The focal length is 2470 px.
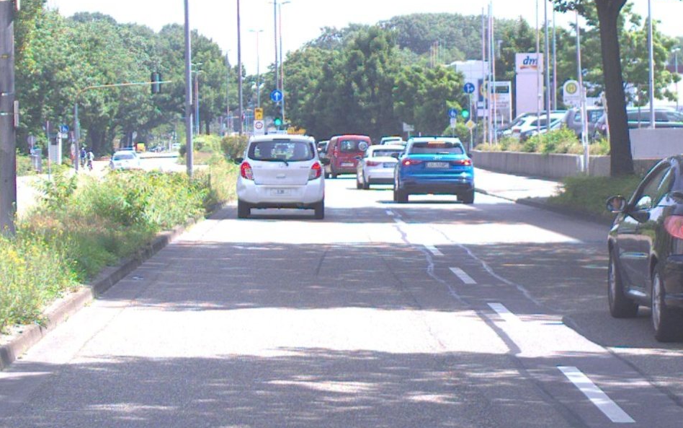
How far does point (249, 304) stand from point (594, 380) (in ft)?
24.0

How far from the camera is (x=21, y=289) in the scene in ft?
58.6

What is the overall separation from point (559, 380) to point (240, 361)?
2.30 m

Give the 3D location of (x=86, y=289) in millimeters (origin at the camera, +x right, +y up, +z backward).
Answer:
(-2201, -645, -21259)

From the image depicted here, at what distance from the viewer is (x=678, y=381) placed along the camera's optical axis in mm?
16476

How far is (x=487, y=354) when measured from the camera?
18317mm

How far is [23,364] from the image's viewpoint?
1559 cm

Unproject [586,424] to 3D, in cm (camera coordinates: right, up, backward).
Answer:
(136, -116, -1385)

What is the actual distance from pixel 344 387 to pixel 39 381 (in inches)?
76.3

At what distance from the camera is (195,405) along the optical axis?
14.4 m

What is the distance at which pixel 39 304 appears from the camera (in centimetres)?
1748

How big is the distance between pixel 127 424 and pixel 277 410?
1.15 meters

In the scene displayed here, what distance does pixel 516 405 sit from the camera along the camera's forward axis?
48.8 ft

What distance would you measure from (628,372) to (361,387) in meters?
2.36

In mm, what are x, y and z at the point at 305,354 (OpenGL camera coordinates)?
(-264, -1014, -17992)

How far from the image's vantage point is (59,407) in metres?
14.2

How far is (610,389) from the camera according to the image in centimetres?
1593

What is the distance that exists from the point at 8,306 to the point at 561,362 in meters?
3.96
